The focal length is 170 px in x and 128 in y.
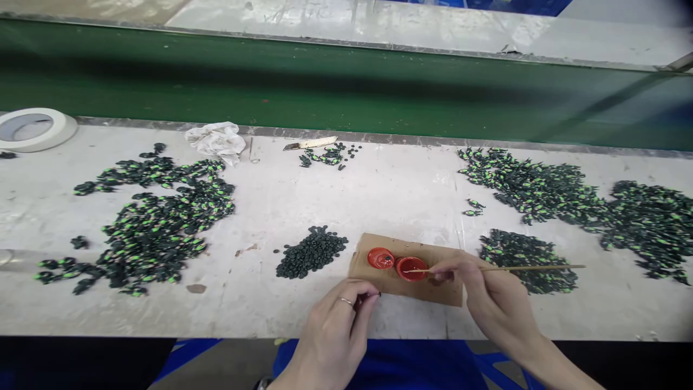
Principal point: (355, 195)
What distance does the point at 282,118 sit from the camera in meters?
0.35

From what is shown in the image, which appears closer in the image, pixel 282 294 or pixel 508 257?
pixel 282 294

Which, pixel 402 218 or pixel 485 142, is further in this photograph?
pixel 485 142

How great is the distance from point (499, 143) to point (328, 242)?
1.432 ft

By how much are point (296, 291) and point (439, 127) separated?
485 mm

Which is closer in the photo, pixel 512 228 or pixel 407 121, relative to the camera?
pixel 512 228

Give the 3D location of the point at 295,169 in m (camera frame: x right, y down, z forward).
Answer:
(-0.110, -0.062, 0.307)

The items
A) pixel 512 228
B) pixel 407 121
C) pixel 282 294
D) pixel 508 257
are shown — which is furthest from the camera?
pixel 407 121

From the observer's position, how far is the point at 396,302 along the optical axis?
23.5 cm

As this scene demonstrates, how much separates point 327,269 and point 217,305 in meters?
0.15

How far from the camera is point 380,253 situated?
0.23 meters

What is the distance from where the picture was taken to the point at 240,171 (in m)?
0.30

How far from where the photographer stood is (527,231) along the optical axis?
0.945 feet

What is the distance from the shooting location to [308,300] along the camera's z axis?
0.23 m

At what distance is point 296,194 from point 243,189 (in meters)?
0.09

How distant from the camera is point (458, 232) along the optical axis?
0.915 ft

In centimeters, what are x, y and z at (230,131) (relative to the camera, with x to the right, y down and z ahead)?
(-22.2, -14.8, 29.6)

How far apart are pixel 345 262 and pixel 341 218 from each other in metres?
0.09

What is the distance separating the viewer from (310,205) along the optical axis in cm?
28.2

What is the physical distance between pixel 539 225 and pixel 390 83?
1.624 ft

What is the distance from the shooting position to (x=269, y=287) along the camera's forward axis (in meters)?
0.23

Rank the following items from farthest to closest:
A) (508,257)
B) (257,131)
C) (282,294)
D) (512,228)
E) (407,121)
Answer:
(407,121)
(257,131)
(512,228)
(508,257)
(282,294)

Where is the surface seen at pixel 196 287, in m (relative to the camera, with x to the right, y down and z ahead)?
(-0.221, 0.169, 0.232)
